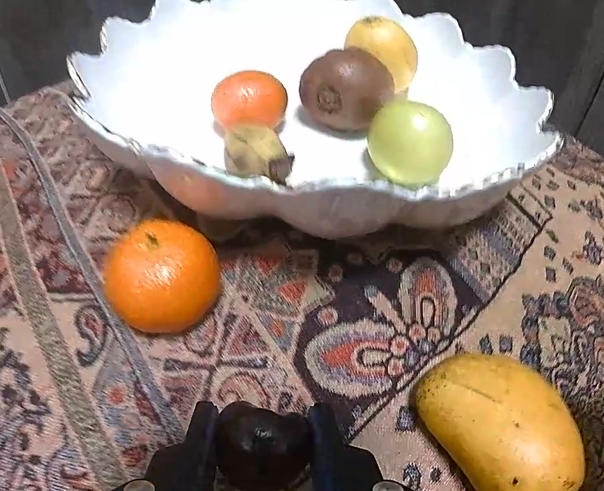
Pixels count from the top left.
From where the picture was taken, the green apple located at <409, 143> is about 8 inches away.
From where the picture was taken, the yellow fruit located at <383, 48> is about 10 inches away.
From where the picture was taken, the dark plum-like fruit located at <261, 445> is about 4 inches away.
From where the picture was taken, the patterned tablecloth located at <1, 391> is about 5 inches away.
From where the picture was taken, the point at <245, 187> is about 6 inches away.
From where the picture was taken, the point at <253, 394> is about 6 inches away.
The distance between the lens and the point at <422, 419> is 5 inches.
